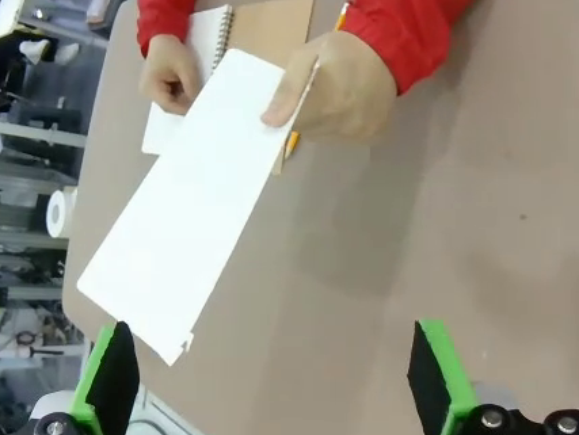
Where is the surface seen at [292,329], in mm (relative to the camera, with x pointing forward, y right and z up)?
(502, 3, -116)

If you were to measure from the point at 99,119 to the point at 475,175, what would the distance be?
0.673 meters

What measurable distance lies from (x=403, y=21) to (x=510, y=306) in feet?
0.766

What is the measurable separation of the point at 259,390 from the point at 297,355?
72 millimetres

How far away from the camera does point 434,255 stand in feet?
1.336

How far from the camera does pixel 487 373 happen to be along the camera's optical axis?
36.6 cm

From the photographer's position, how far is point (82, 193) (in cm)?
84.6

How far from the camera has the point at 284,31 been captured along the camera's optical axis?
1.773 feet

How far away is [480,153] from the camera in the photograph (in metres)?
0.385

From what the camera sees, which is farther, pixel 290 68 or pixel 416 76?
pixel 416 76

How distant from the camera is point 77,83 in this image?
292.8 cm

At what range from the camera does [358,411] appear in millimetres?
442

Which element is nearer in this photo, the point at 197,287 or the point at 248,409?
the point at 197,287

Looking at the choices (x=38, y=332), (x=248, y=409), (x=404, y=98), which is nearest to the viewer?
(x=404, y=98)

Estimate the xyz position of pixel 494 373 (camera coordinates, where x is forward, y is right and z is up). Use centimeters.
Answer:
(36.2, 16.5, -12.7)

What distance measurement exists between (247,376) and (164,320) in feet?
0.957

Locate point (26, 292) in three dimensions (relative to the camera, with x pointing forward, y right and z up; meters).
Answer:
(2.374, -1.408, -0.413)

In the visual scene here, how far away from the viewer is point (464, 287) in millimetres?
387

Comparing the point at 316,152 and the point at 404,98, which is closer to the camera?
the point at 404,98

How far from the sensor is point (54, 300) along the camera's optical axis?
8.981 feet

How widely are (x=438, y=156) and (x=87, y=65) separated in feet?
9.737

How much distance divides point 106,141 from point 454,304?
2.099 feet

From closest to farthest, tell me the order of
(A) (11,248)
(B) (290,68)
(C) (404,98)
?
(B) (290,68)
(C) (404,98)
(A) (11,248)
